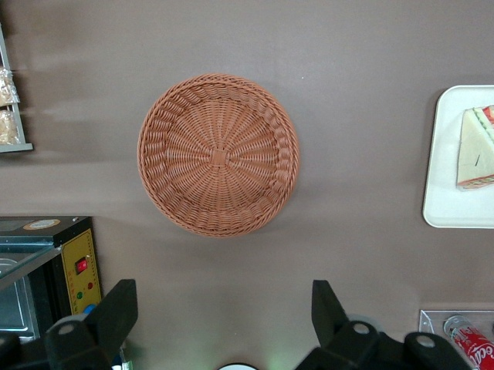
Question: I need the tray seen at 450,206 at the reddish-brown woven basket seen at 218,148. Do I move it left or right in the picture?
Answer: left

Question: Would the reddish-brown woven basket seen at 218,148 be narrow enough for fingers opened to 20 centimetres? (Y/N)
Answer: N

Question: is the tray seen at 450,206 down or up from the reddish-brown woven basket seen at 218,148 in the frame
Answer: down

